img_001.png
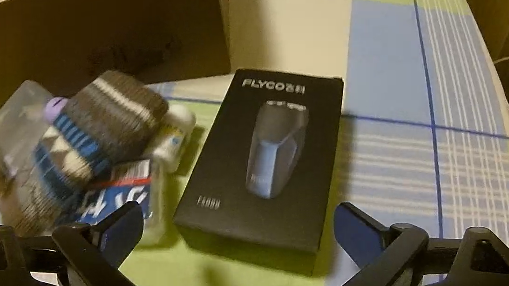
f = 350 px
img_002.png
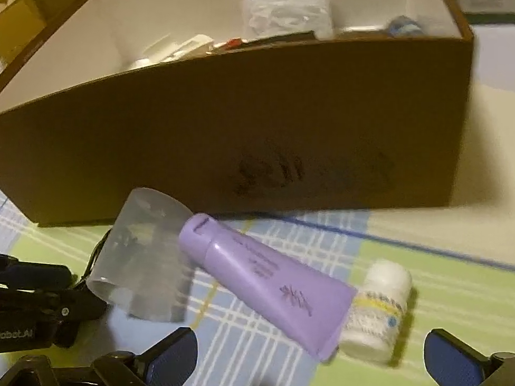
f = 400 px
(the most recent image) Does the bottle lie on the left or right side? Right
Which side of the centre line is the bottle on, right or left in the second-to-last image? Left
